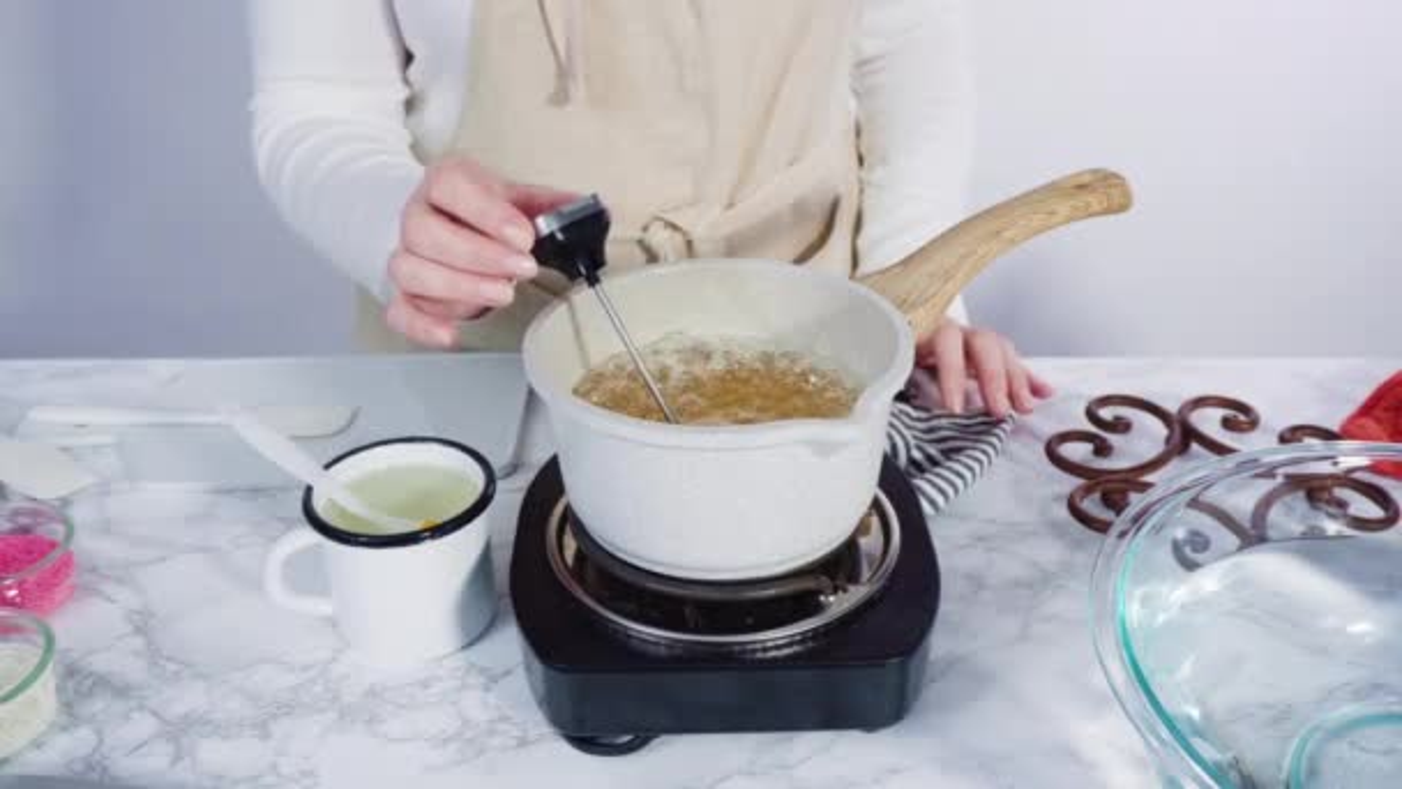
In three-dimensional space, how far apart are the white enamel mug @ (397, 566) and the white spatula @ (174, 416), in inches? Digits only. -> 10.4
Which one is closer up, the metal scrollwork trivet or the spot at (1218, 543)? -> spot at (1218, 543)
What distance is there between the metal scrollwork trivet @ (1181, 441) and the black-handled kitchen thermometer @ (584, 261), in inches? Digits only. -> 15.3
how far away is the white saucepan @ (764, 462) from the electric hot plate @ (722, 630)
Report lengths in inches. Digits only. -> 3.9
What is the distance between the camera and the white saucepan, in inches? Digits only. -> 33.0
how far between the spot at (526, 584) and the spot at (390, 56)
Report lengths in inches. Digits only. -> 17.1
Given the white spatula @ (174, 416) and the white enamel mug, return the one closer to the camera. -> white enamel mug
Depth check: which is nearer the camera, the spot at (390, 56) or the spot at (526, 584)? -> spot at (526, 584)
